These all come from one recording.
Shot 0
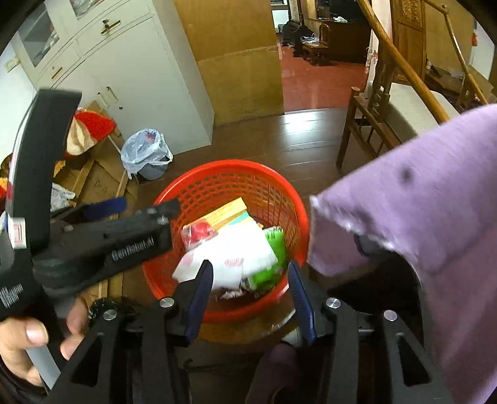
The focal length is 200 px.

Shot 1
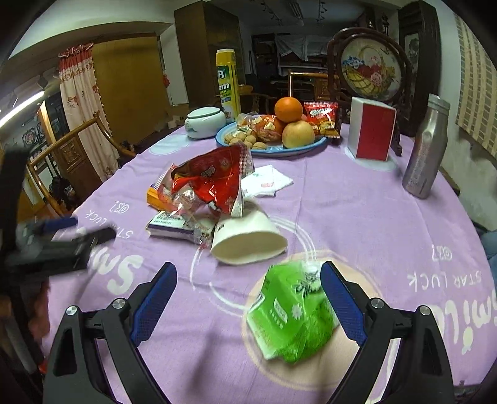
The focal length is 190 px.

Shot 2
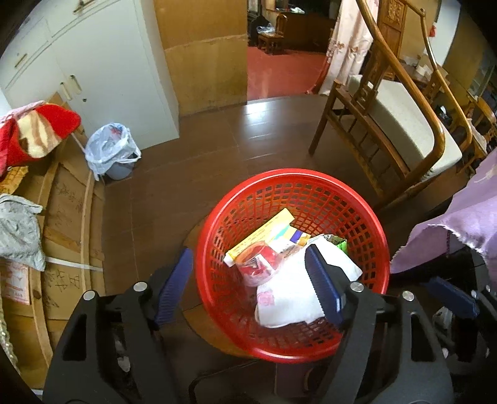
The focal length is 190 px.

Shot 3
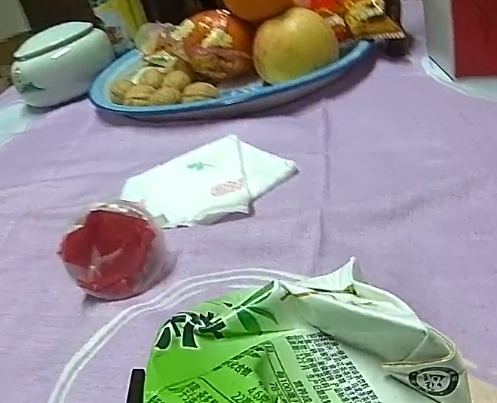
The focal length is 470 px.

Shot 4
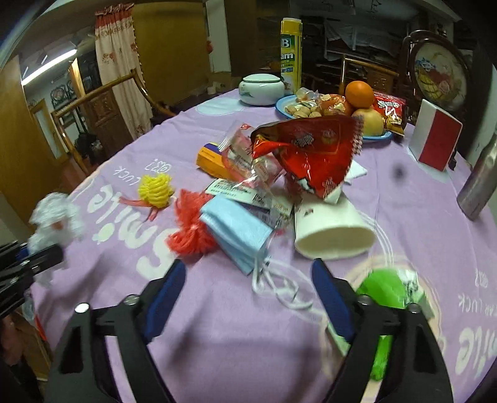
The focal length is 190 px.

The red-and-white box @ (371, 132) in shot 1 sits 13.6 inches from the camera.
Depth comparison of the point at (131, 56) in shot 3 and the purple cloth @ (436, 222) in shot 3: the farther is the point at (131, 56) in shot 3.
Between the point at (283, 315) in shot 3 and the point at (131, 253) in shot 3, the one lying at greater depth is the point at (131, 253) in shot 3.
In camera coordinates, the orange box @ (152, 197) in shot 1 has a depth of 12.4 inches.
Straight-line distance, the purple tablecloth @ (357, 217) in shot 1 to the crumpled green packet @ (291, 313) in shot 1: 7.8 inches.
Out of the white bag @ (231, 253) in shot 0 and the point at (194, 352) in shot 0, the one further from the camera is the point at (194, 352) in shot 0.
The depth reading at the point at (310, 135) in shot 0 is 44.4 inches.
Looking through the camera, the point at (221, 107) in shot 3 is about 15.4 inches away.
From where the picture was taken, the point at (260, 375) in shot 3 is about 3.7 inches away.
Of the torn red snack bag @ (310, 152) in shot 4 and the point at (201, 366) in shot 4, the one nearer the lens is the point at (201, 366) in shot 4.
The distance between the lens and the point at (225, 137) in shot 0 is 47.9 inches.
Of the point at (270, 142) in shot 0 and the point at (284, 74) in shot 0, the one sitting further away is the point at (284, 74) in shot 0.
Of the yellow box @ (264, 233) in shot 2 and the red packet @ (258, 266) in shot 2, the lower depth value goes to the red packet.
